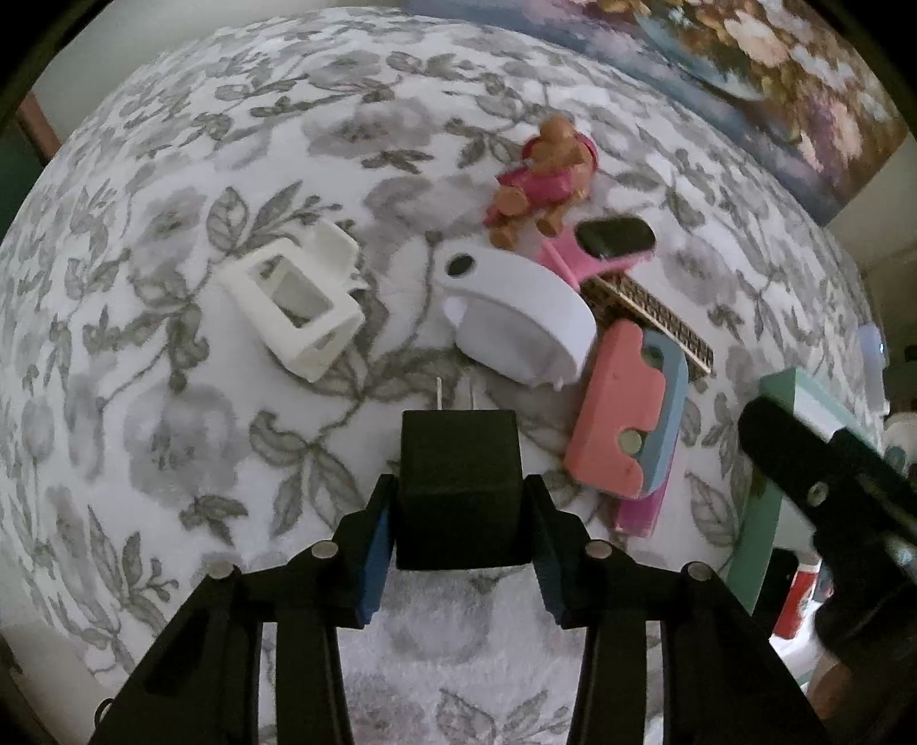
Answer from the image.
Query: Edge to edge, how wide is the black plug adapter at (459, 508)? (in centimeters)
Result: 3.7 centimeters
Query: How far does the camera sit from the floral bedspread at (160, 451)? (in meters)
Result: 0.119 meters
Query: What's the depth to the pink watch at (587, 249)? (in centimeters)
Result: 10.4 centimeters
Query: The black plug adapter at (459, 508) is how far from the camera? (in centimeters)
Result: 10.0 centimeters
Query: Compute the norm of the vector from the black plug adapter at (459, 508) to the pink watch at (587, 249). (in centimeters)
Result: 9.2 centimeters
